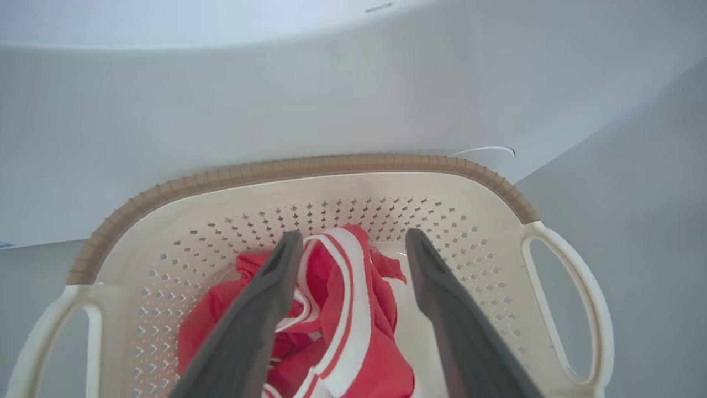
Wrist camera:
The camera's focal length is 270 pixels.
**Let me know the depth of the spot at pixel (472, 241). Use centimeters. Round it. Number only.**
24

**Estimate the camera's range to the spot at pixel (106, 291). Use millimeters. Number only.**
150

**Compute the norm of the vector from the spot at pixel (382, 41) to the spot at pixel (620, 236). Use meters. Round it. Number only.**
0.50

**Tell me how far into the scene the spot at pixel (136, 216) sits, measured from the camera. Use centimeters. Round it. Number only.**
17

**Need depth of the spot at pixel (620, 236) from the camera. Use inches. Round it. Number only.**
16

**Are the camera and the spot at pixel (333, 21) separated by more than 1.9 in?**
Yes

